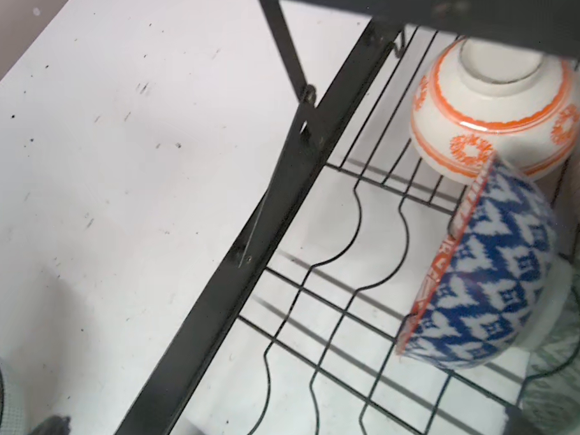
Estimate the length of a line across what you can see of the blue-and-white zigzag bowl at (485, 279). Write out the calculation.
True span ≈ 9.4 cm
Edges: (444, 369), (533, 182)
Span in pixels = √((533 - 444)² + (369 - 182)²) = 207 px
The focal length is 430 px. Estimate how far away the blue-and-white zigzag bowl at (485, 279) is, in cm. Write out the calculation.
Depth = focal length · true span / span in pixels = 430 · 9.4 / 207 = 19.5 cm
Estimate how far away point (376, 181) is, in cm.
34.3
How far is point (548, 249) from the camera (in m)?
0.193
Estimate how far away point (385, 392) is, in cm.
27.4
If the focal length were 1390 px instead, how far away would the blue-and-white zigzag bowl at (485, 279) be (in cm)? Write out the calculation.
Depth = focal length · true span / span in pixels = 1390 · 9.4 / 207 = 63.1 cm
